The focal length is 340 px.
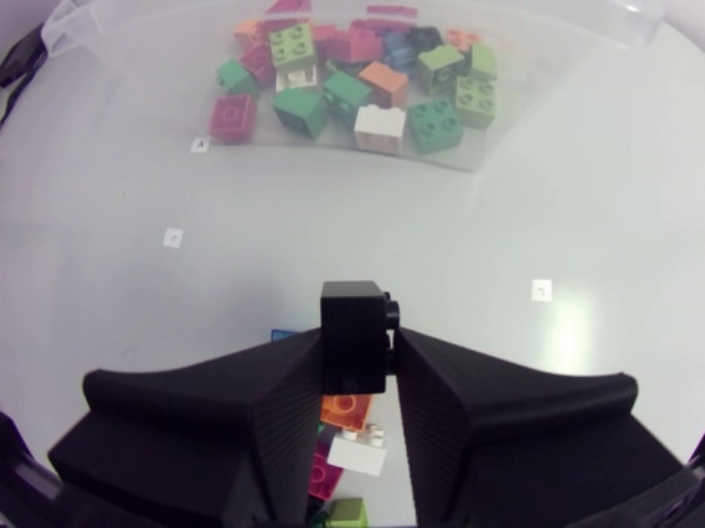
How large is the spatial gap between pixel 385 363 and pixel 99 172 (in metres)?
0.35

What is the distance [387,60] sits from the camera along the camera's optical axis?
121mm

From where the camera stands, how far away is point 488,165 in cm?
22.5

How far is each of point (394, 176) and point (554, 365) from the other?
0.18m

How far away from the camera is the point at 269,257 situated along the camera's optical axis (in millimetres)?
231

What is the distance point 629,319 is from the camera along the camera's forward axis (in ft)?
0.63

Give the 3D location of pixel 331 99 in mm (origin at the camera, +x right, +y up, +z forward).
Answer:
(-12, 88, 163)

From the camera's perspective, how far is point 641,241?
0.20 metres

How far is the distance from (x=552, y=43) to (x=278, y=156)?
0.678 ft

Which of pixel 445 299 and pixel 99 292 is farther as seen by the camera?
pixel 99 292

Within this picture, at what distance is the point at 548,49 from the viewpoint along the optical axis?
0.09 meters

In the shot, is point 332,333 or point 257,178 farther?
point 257,178

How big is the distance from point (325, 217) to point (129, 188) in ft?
0.65

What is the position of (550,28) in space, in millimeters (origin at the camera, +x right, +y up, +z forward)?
(62, 74, 72)

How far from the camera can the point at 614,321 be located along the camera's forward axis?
0.635 ft

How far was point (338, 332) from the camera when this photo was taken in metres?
0.10

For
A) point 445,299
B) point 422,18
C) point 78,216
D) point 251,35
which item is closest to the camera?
point 422,18

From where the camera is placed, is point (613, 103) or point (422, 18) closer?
point (422, 18)

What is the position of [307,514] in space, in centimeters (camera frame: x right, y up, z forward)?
(-3.2, -16.9, 17.7)

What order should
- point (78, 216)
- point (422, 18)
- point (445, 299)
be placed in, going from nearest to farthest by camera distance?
point (422, 18)
point (445, 299)
point (78, 216)

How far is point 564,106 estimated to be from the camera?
0.23 meters

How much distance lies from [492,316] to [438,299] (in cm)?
3.9

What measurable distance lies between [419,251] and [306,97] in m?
0.12
